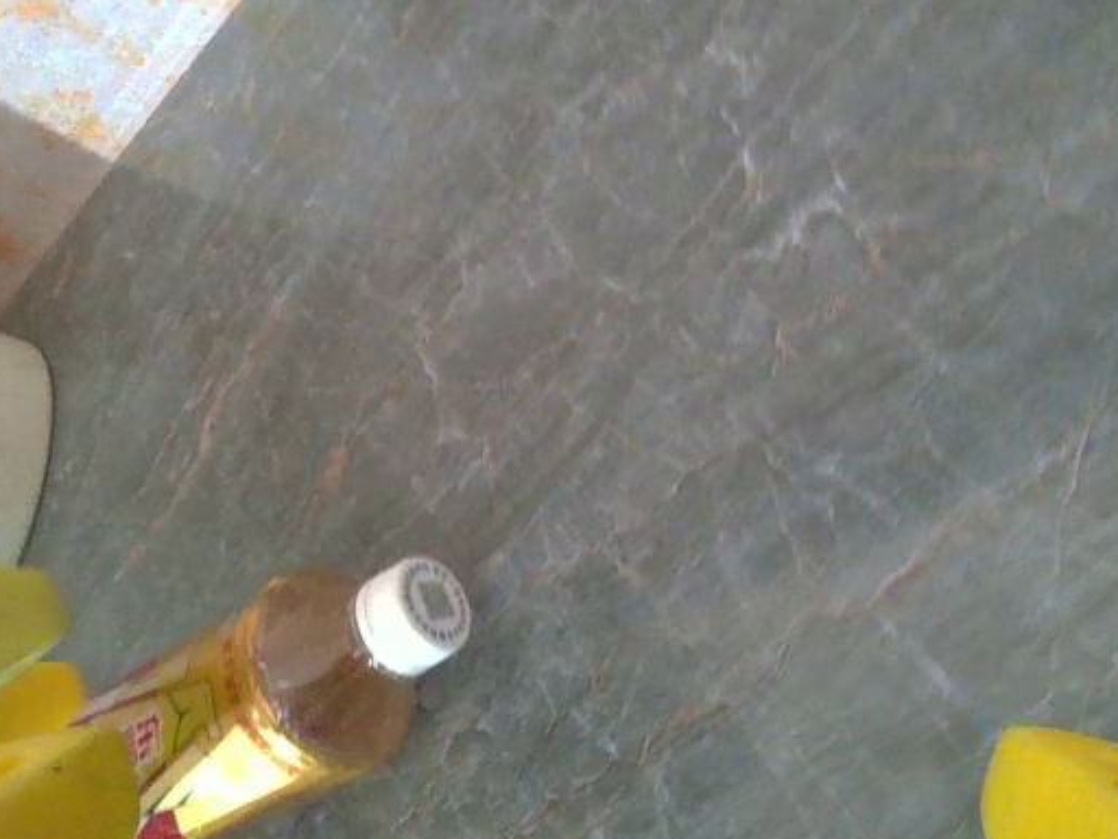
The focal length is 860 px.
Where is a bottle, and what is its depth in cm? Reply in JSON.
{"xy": [289, 702], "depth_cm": 23.2}
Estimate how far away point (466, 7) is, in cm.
35.8
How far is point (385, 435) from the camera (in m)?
0.33
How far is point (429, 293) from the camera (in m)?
0.33
